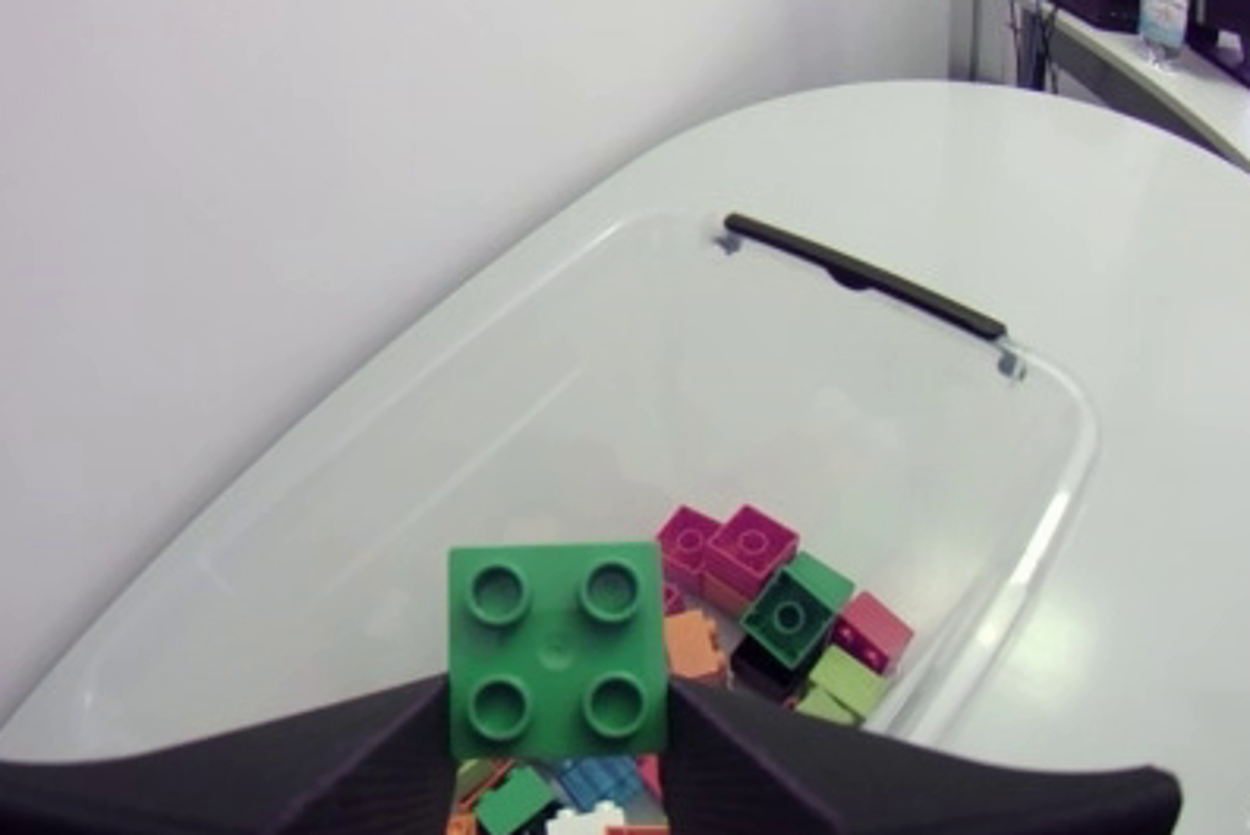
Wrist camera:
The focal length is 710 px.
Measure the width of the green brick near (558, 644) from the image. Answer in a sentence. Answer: The green brick near (558, 644) has a width of 0.03 meters.
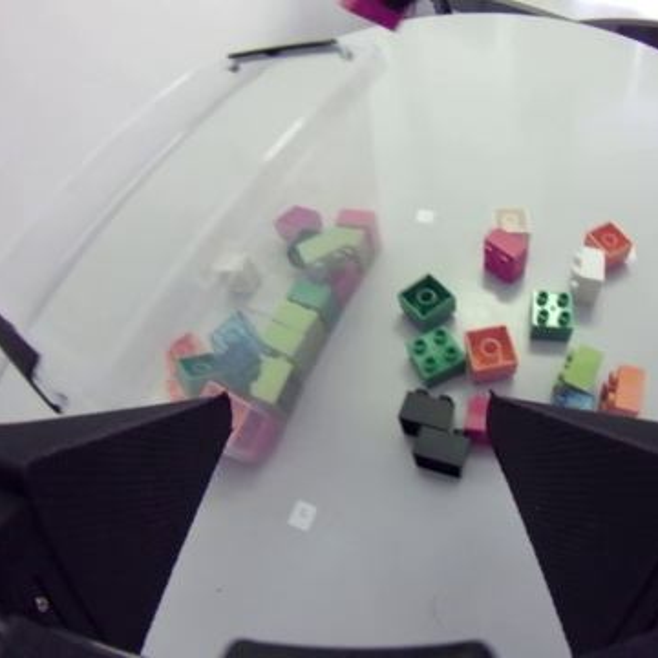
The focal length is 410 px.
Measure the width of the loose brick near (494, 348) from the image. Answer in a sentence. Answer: The loose brick near (494, 348) has a width of 0.03 meters.
